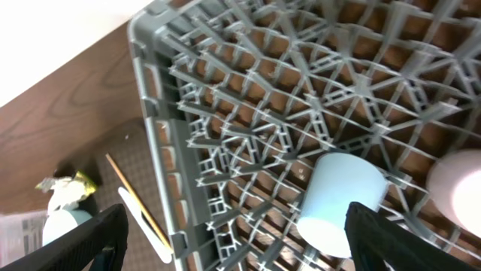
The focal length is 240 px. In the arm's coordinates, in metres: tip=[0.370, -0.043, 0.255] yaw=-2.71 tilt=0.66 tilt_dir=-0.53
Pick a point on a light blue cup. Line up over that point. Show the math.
Light blue cup: at (348, 181)
Spot straight below the gripper: (309, 183)
Error right in the picture ≈ 0.039 m
Error up in the picture ≈ 0.004 m
Picture right, in the arm's axes = (cos(yaw), sin(yaw)) = (cos(-2.71), sin(-2.71)) = (-0.908, -0.418)
Picture up, in the arm's axes = (-sin(yaw), cos(yaw)) = (0.418, -0.908)
Move = error right × picture right + error up × picture up = 0.039 × (-0.908, -0.418) + 0.004 × (0.418, -0.908) = (-0.034, -0.020) m
Target = tip + move = (0.370, -0.043) + (-0.034, -0.020) = (0.336, -0.063) m
Distance to move = √((-0.034)² + (-0.020)²) = 0.039 m
Lined up before moving (within 0.02 m)? 0.039 ≥ 0.02, so no
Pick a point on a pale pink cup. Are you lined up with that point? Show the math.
Pale pink cup: at (455, 174)
Spot straight below the gripper: (309, 183)
Error right in the picture ≈ 0.119 m
Error up in the picture ≈ 0.013 m
Picture right, in the arm's axes = (cos(yaw), sin(yaw)) = (cos(-2.71), sin(-2.71)) = (-0.908, -0.418)
Picture up, in the arm's axes = (-sin(yaw), cos(yaw)) = (0.418, -0.908)
Move = error right × picture right + error up × picture up = 0.119 × (-0.908, -0.418) + 0.013 × (0.418, -0.908) = (-0.103, -0.062) m
Target = tip + move = (0.370, -0.043) + (-0.103, -0.062) = (0.267, -0.105) m
Distance to move = √((-0.103)² + (-0.062)²) = 0.120 m
Lined up (within 0.02 m)? 0.120 ≥ 0.02, so no
